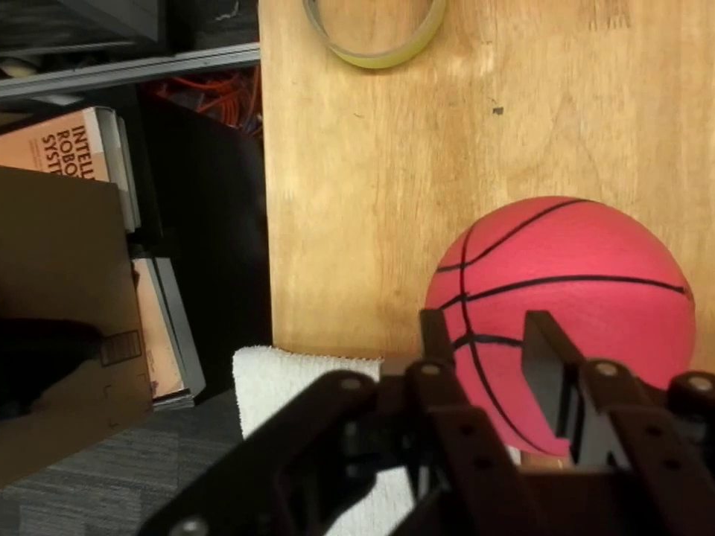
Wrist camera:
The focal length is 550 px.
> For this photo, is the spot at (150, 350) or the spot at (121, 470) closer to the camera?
The spot at (150, 350)
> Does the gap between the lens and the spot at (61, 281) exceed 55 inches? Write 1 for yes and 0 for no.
0
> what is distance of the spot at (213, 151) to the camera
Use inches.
38.6 inches
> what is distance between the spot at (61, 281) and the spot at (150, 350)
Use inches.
6.6 inches
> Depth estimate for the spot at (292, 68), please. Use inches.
13.7 inches
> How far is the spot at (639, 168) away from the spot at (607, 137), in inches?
1.0 inches
